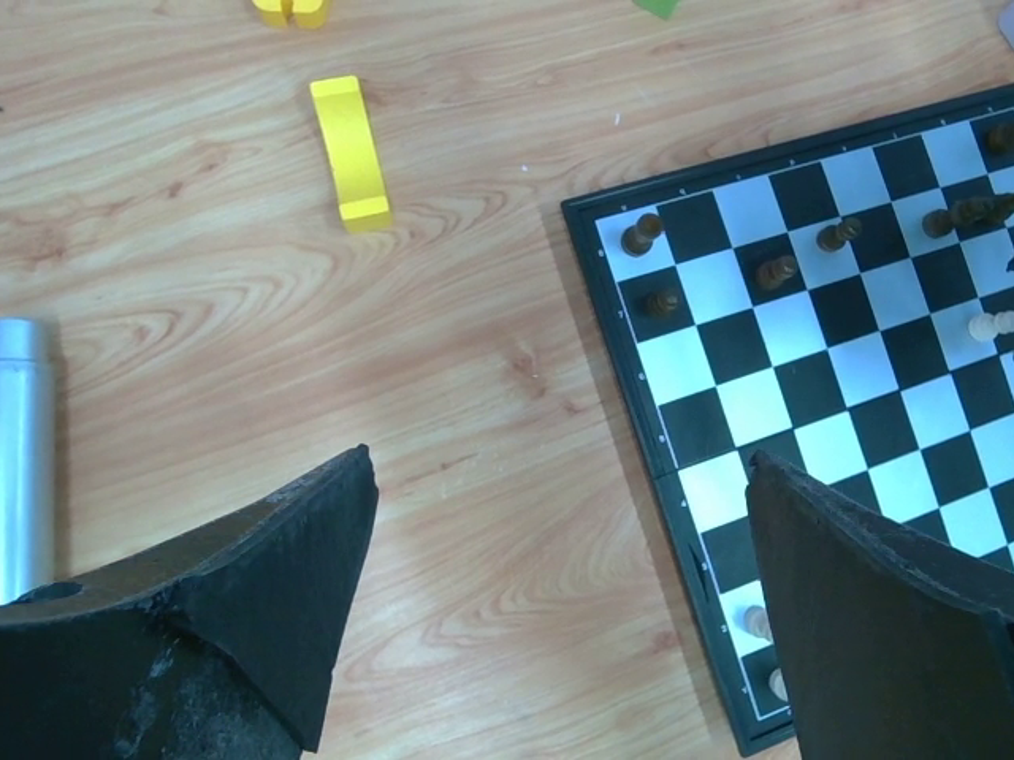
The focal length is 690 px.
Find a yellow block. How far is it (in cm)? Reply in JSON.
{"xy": [338, 95], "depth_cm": 35.5}
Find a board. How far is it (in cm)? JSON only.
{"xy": [827, 371], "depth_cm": 39.0}
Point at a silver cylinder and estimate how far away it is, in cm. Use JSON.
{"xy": [10, 444], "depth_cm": 31.1}
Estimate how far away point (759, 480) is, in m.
0.141
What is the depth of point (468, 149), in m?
0.388
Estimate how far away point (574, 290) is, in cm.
39.2
